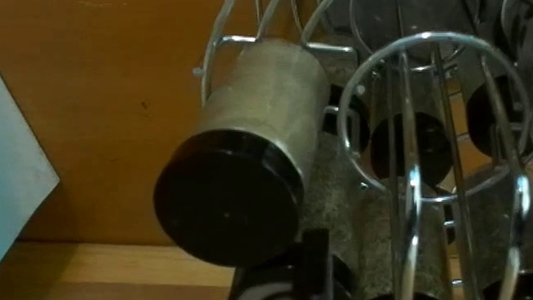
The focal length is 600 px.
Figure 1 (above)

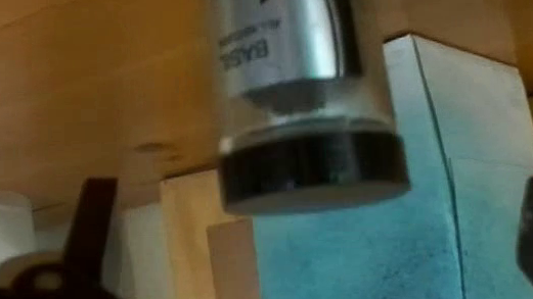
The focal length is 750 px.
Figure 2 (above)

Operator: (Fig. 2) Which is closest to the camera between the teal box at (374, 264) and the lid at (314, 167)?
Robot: lid
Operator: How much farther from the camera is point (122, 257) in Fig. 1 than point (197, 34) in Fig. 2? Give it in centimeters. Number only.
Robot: 19.5
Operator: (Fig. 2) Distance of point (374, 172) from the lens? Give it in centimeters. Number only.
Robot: 16.9
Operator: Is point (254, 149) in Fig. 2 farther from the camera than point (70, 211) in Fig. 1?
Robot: Nope
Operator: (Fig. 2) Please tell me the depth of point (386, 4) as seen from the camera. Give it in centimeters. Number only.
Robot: 30.4
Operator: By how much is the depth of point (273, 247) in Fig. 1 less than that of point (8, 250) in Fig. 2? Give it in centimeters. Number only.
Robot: 39.6
